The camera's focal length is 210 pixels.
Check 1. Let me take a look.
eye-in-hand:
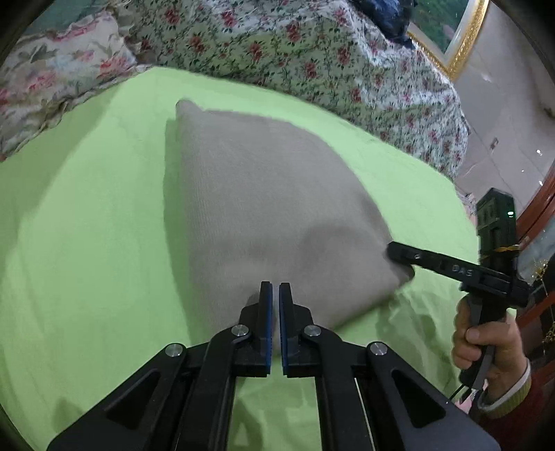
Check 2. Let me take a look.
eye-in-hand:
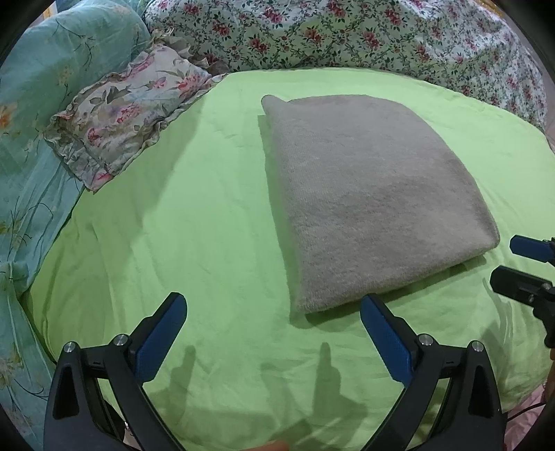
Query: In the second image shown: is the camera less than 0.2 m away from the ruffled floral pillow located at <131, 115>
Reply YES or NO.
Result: NO
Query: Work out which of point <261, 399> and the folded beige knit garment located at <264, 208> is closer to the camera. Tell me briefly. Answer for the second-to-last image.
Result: Point <261, 399>.
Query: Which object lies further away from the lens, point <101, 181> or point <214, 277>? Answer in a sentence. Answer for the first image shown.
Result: Point <101, 181> is more distant.
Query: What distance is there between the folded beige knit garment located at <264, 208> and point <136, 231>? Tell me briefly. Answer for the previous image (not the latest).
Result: ~0.113 m
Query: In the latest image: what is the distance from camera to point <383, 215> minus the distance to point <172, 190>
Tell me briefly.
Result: Around -0.111 m, I think.
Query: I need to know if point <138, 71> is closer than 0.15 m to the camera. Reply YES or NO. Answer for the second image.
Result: NO
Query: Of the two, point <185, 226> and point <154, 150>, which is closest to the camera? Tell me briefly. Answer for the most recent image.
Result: Point <185, 226>, by the look of it.
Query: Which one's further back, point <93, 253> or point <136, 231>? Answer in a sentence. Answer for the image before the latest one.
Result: Point <136, 231> is further away.
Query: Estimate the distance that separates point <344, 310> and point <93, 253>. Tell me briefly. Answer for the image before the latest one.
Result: approx 0.212 m
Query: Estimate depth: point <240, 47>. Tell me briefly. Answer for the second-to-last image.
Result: Estimated at 0.345 m.
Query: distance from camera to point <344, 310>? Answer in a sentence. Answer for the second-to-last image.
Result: Point <344, 310> sits about 0.162 m away.
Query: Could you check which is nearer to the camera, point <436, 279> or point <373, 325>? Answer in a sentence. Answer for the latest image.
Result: The closer one is point <373, 325>.
